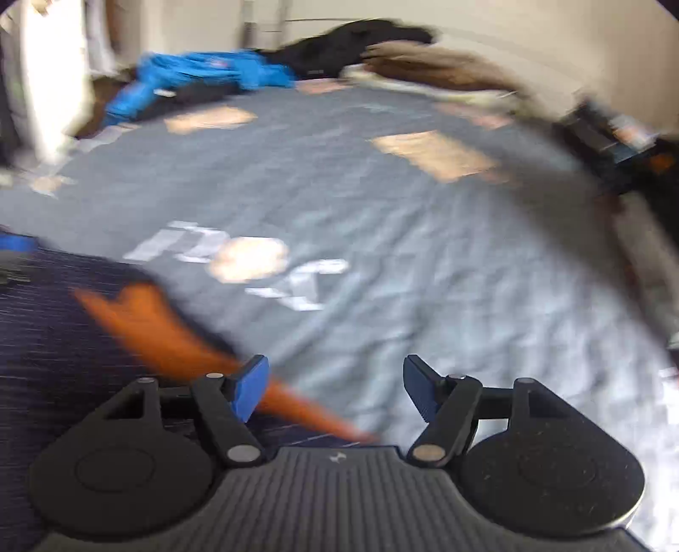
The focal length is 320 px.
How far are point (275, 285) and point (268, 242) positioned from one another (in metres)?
0.057

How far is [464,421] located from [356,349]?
146 mm

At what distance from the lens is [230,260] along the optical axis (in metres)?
0.269

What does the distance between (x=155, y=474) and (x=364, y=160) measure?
0.460m

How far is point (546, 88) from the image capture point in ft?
3.119

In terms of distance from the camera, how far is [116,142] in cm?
52.2

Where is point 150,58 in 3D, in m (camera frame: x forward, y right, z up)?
(0.703, -0.615, 0.755)

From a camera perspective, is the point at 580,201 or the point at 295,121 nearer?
the point at 580,201

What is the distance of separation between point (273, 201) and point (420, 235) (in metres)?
0.166

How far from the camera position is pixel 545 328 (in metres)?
0.224

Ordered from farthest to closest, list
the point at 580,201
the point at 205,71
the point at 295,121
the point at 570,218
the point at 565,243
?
the point at 205,71
the point at 295,121
the point at 580,201
the point at 570,218
the point at 565,243

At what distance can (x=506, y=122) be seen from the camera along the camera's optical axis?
812 mm

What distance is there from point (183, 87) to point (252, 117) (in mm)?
339

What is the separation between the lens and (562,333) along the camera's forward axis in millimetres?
220

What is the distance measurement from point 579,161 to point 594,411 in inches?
30.84

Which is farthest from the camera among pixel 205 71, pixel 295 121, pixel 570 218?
pixel 205 71

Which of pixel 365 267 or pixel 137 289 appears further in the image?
pixel 365 267

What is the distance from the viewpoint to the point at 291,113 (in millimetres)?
633

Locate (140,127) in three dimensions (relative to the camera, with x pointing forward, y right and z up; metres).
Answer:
(0.599, -0.487, 0.395)

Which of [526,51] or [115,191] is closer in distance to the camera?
[115,191]

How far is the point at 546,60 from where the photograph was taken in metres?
0.874

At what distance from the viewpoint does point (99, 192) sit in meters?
0.354

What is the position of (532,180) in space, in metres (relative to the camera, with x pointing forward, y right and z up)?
(0.473, 0.358, 0.193)
